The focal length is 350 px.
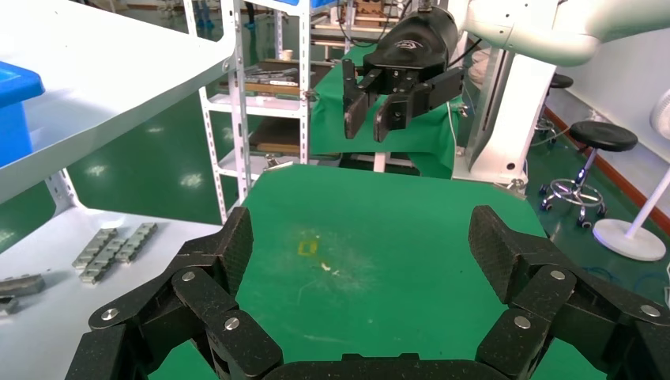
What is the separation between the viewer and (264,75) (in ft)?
4.86

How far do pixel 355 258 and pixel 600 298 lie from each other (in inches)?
18.29

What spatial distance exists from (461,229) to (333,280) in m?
0.27

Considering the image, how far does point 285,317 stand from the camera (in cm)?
45.7

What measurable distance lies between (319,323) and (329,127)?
0.95m

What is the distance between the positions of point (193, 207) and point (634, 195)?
9.556 ft

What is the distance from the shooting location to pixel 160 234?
0.73 m

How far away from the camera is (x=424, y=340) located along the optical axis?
44.1 centimetres

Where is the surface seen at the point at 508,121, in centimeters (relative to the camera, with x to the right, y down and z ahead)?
(81.6, -34.4, 161.8)

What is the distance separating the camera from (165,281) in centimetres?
10.6

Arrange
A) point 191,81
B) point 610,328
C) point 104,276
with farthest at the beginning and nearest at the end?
1. point 104,276
2. point 191,81
3. point 610,328

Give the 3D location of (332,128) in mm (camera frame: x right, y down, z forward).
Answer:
(-14, -247, 1301)

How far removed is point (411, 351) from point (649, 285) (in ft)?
6.65

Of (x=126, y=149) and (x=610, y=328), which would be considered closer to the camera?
(x=610, y=328)

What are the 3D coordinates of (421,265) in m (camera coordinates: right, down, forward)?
(0.137, 0.114, 0.550)

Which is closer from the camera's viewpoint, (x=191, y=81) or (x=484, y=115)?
(x=191, y=81)

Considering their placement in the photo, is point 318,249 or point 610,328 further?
point 318,249

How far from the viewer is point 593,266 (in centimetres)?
183.5

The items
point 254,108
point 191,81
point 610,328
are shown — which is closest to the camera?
point 610,328

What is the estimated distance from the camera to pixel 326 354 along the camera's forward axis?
41.7 cm

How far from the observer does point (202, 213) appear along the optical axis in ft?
6.57

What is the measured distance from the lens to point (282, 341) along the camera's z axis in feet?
1.40

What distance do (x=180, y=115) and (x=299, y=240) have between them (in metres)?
2.98
